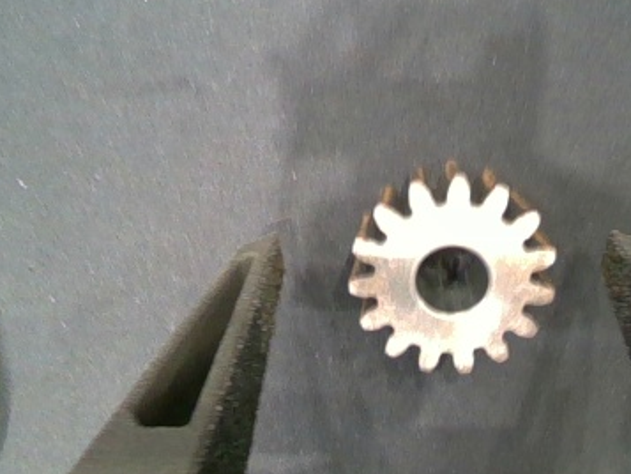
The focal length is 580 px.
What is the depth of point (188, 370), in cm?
9.0
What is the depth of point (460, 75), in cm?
12.8
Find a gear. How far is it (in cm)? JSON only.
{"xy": [458, 229], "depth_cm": 11.3}
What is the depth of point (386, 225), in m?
0.113
